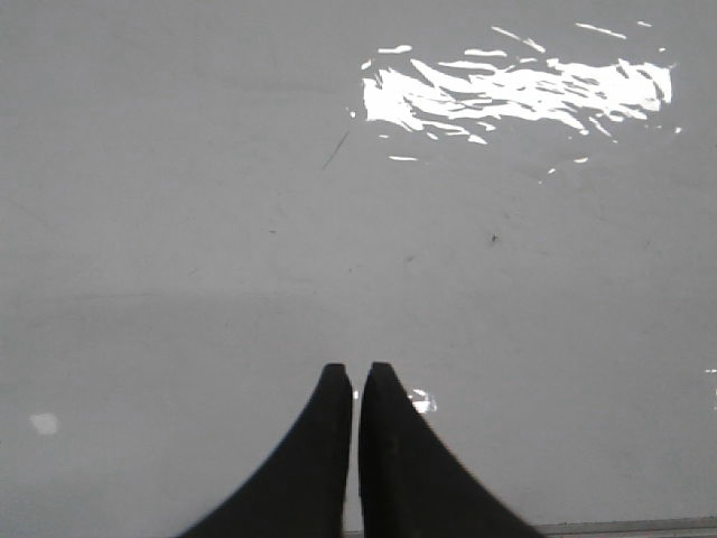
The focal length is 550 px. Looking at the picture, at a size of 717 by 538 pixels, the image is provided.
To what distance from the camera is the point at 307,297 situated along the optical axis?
18.9cm

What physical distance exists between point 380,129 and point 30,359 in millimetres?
140

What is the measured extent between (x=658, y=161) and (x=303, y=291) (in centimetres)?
13.9

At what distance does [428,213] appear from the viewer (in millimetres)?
198

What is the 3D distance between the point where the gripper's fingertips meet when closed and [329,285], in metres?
0.077

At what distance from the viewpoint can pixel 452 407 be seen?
7.24 inches

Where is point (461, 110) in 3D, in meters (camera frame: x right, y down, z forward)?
(0.038, -0.051, 0.207)

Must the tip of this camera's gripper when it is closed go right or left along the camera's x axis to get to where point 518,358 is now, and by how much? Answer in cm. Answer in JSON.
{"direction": "right", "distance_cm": 5.4}

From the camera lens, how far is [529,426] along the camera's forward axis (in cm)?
18.4

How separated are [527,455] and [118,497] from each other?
5.12 inches

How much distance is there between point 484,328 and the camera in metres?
0.190

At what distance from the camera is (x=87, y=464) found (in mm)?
174

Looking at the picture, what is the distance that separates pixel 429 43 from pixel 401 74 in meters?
0.017

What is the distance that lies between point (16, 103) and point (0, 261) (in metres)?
0.057

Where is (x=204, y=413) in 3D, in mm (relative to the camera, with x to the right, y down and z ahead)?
(-50, 54, 179)

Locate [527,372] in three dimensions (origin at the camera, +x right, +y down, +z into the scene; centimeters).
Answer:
(5.7, 4.3, 18.7)

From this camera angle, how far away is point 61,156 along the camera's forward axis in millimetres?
194

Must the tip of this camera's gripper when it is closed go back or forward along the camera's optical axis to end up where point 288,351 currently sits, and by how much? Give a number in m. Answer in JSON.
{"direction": "forward", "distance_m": 0.069}

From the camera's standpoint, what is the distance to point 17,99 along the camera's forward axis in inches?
7.76

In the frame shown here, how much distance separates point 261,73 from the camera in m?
0.206

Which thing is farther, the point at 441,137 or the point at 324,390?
the point at 441,137

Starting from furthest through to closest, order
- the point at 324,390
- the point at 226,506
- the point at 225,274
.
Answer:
the point at 225,274 → the point at 324,390 → the point at 226,506

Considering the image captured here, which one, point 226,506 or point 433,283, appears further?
point 433,283

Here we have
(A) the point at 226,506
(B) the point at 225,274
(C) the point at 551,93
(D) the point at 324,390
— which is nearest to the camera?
(A) the point at 226,506

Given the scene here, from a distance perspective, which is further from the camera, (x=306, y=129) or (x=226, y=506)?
(x=306, y=129)

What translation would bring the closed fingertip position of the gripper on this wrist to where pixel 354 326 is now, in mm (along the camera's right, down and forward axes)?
(-1, -6, 72)
